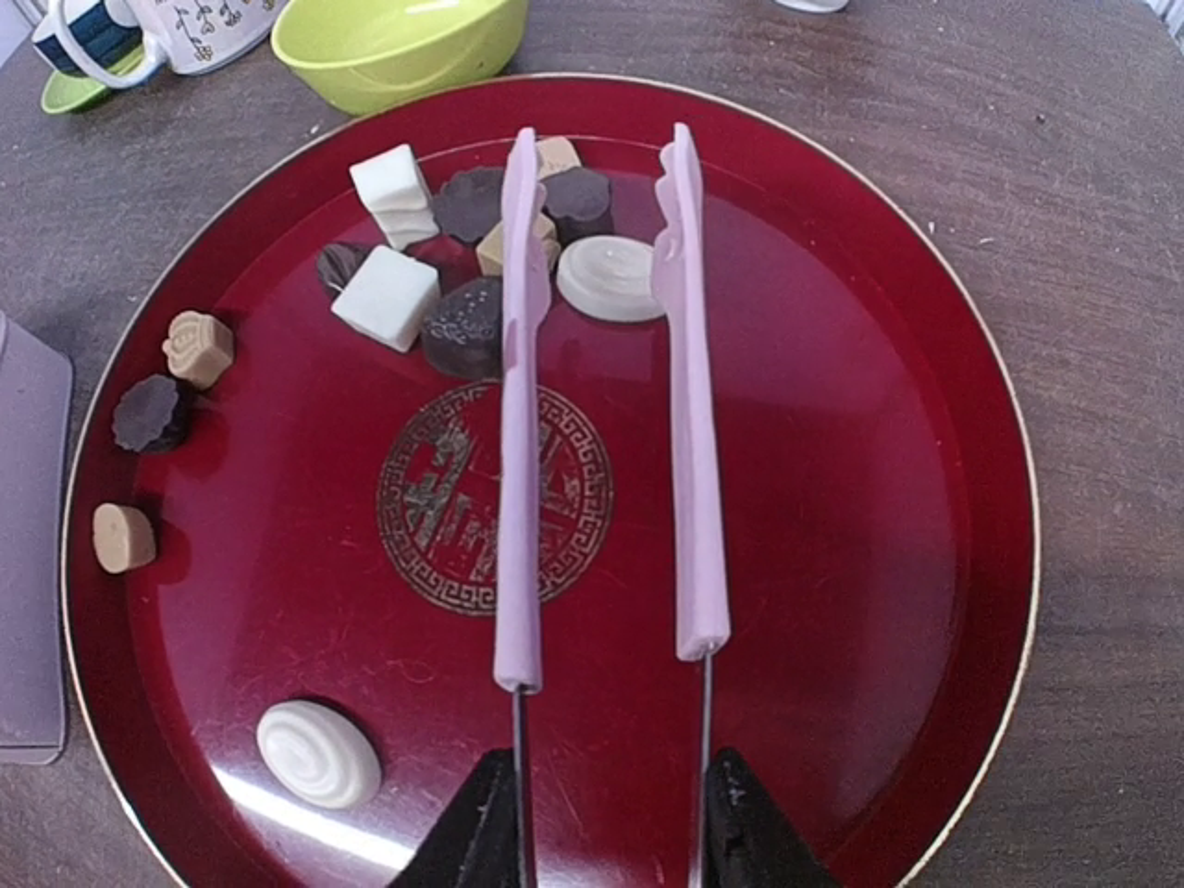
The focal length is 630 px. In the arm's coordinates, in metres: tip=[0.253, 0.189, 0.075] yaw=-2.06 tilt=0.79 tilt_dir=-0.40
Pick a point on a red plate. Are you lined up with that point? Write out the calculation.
Red plate: at (326, 500)
Going straight down, the gripper lands at: (633, 738)
Error right in the image ≈ -0.091 m
Error up in the image ≈ 0.066 m
Image right, in the arm's axes = (cos(yaw), sin(yaw)) = (cos(-2.06), sin(-2.06)) = (-0.470, -0.883)
Image up, in the arm's axes = (-sin(yaw), cos(yaw)) = (0.883, -0.470)
Move = error right × image right + error up × image up = -0.091 × (-0.470, -0.883) + 0.066 × (0.883, -0.470) = (0.101, 0.049) m
New position = tip + move = (0.253, 0.189) + (0.101, 0.049) = (0.354, 0.238) m
Length of the move = √(0.101² + 0.049²) = 0.112 m
Lined up (within 0.02 m)? 0.112 ≥ 0.02, so no
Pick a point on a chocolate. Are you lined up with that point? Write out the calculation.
Chocolate: at (463, 324)
Going straight down, the gripper lands at: (633, 738)
Error right in the image ≈ -0.044 m
Error up in the image ≈ 0.113 m
Image right, in the arm's axes = (cos(yaw), sin(yaw)) = (cos(-2.06), sin(-2.06)) = (-0.470, -0.883)
Image up, in the arm's axes = (-sin(yaw), cos(yaw)) = (0.883, -0.470)
Move = error right × image right + error up × image up = -0.044 × (-0.470, -0.883) + 0.113 × (0.883, -0.470) = (0.120, -0.014) m
New position = tip + move = (0.253, 0.189) + (0.120, -0.014) = (0.373, 0.175) m
Length of the move = √(0.120² + (-0.014)²) = 0.121 m
Lined up (within 0.02 m)? 0.121 ≥ 0.02, so no
